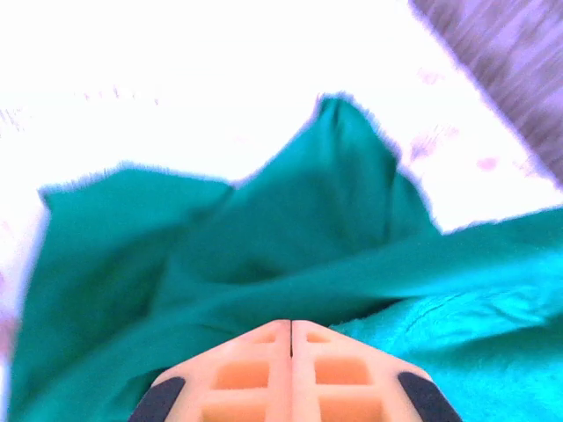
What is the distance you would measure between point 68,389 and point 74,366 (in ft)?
0.051

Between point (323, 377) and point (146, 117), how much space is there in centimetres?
32.2

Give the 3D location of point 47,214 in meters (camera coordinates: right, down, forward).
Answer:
(-0.179, 0.003, 0.257)

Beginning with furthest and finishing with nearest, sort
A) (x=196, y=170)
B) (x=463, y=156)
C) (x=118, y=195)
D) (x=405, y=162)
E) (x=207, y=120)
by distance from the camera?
(x=463, y=156) > (x=405, y=162) > (x=207, y=120) > (x=196, y=170) > (x=118, y=195)

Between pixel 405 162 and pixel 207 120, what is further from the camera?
pixel 405 162

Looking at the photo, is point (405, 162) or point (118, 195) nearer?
point (118, 195)

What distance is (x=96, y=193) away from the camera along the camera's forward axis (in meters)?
0.273

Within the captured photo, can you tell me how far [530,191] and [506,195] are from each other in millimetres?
61

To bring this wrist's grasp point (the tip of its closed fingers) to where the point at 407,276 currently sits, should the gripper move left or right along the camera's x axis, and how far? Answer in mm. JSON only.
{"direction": "right", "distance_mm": 60}

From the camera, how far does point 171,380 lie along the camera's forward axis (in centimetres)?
6.3

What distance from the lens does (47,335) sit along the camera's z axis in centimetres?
21.9

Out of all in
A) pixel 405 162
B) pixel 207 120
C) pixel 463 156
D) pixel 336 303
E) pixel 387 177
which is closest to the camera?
pixel 336 303

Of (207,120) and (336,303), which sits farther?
(207,120)

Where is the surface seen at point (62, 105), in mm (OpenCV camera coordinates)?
(-200, -95, 305)

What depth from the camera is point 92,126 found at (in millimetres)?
306

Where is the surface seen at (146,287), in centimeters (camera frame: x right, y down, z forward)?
(-10.1, 5.6, 25.0)

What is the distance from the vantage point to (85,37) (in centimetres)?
35.0

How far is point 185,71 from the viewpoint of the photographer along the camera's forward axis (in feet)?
1.238

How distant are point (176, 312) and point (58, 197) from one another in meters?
0.135

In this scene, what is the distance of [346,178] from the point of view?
0.365m

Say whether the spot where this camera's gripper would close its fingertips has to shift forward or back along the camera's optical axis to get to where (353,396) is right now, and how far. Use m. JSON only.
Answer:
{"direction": "back", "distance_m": 0.035}

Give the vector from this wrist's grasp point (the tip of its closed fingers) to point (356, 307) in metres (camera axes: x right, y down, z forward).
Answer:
(0.036, 0.016, 0.087)

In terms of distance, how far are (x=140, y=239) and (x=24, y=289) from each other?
8.0 centimetres

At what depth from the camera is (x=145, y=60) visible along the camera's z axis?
364mm

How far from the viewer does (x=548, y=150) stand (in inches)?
23.23

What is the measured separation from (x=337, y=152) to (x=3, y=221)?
0.306 metres

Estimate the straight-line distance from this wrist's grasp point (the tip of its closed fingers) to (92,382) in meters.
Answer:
0.170
